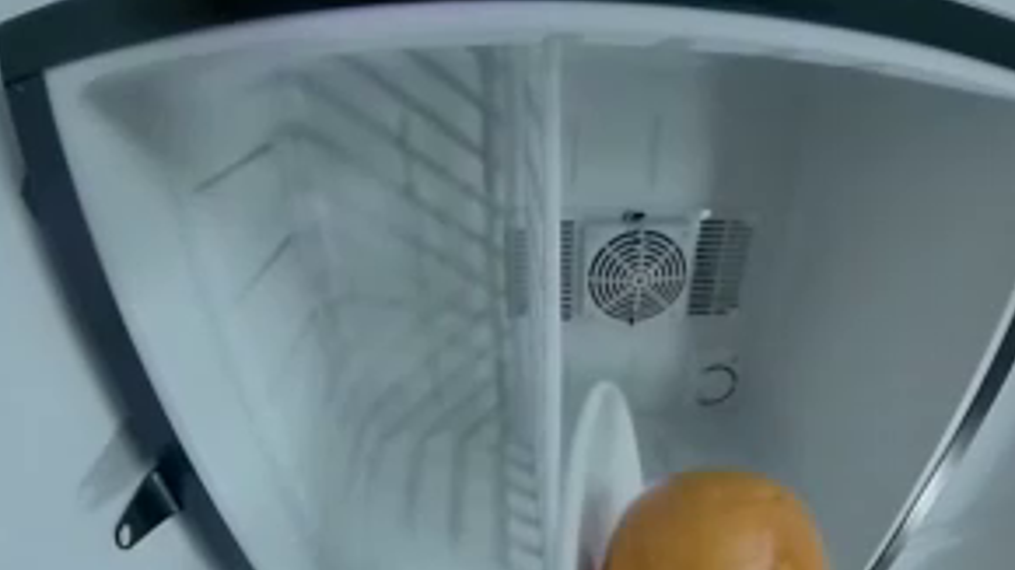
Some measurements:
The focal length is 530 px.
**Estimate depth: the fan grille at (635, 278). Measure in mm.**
419 mm

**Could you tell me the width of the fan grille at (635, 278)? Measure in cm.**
8.1 cm

